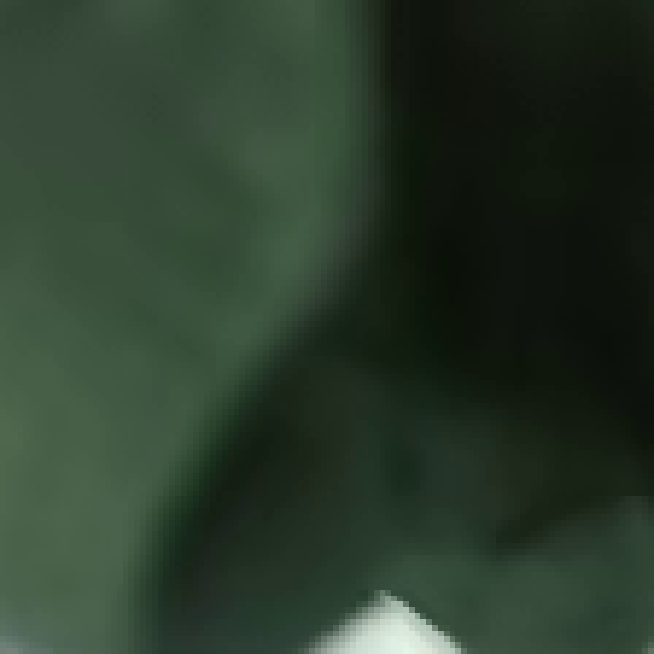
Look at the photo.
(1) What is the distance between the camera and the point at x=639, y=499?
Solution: 17.2 cm
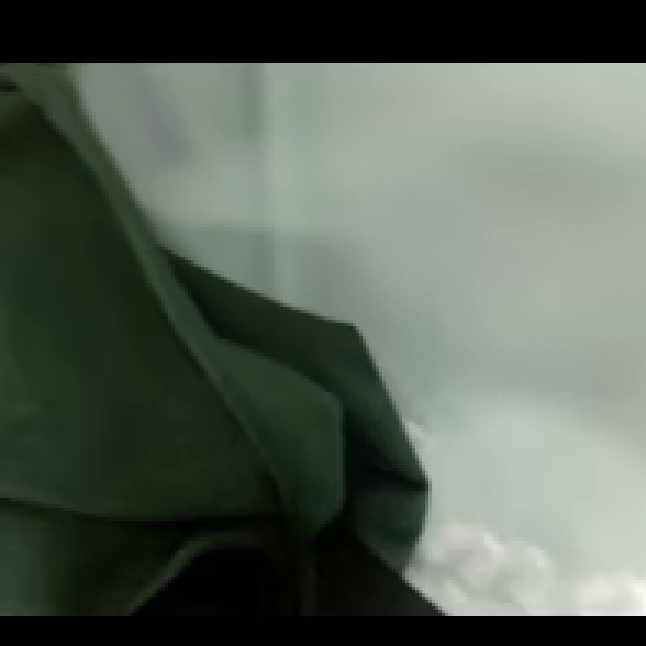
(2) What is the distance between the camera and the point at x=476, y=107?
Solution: 14.3 cm
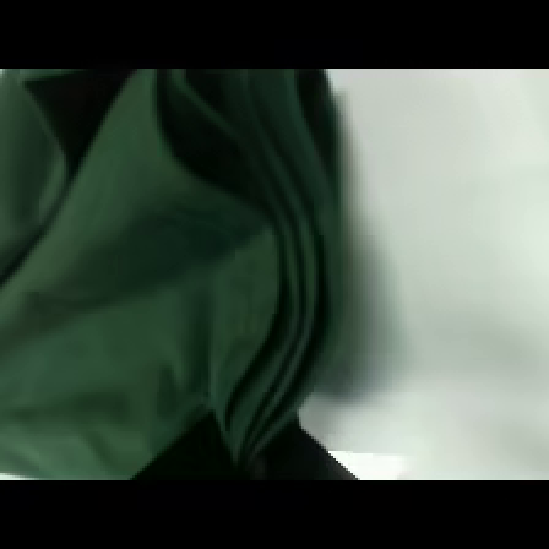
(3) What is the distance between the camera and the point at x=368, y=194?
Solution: 12.9 cm
